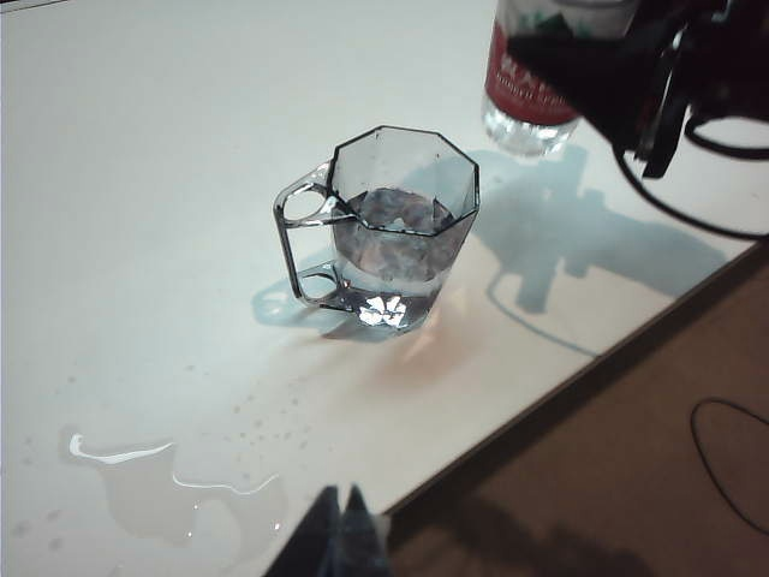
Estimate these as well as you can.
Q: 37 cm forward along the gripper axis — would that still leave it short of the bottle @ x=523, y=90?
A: no
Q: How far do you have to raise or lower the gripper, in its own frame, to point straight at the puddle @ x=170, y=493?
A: It's 14.7 cm down.
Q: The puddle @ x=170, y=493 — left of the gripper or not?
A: yes
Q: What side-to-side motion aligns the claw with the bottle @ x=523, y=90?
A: It's 8.3 cm to the right.
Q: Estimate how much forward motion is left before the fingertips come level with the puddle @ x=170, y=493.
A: About 12.9 cm, forward only.
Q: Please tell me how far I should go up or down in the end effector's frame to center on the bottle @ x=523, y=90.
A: Move 2.5 cm up.
